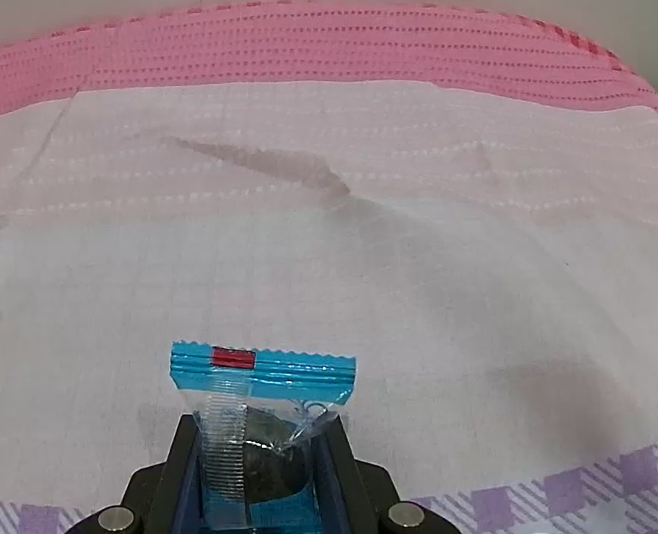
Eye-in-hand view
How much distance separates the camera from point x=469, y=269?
16.5 cm
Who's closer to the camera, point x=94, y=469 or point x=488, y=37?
point x=94, y=469
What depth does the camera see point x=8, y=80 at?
28.3 cm
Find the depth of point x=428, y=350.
14.3 cm
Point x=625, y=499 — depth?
10.6 cm
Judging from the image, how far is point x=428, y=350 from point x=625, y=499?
8.1 cm
